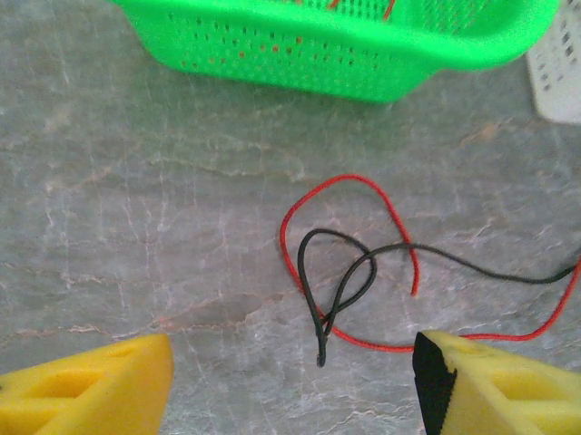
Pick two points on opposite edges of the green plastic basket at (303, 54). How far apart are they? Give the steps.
Physical size ≈ 21.0 cm
Edge pixels: (149, 51), (526, 51)
Apparent size = 526 - 149 = 377 px
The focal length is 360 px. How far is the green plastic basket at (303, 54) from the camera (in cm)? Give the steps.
Distance = focal length * physical size / apparent size = 360 * 21.0 / 377 = 20.1 cm
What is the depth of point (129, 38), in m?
0.24
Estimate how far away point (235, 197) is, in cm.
22.8
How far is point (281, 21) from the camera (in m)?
0.15
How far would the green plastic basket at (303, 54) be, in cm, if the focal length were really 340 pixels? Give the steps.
Distance = focal length * physical size / apparent size = 340 * 21.0 / 377 = 18.9 cm
